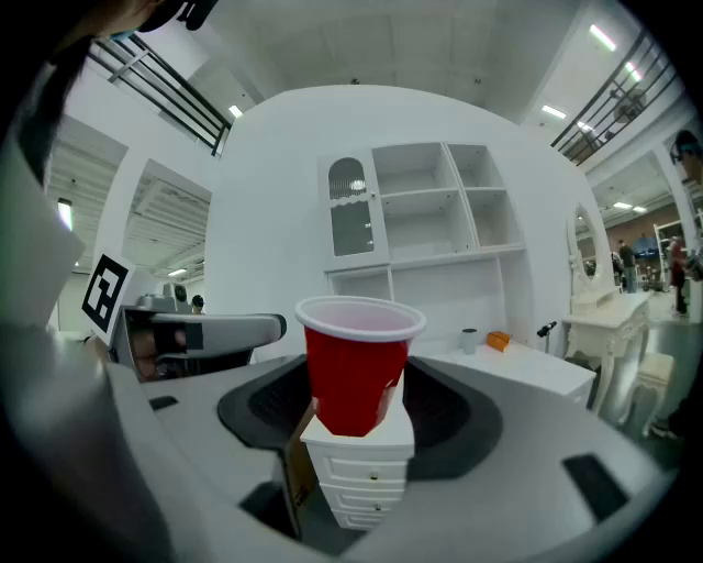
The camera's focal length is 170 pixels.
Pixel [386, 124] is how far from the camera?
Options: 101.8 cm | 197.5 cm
101.8 cm

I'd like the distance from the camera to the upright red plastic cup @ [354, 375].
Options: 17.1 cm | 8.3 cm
8.3 cm

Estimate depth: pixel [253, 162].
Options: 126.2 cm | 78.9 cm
126.2 cm

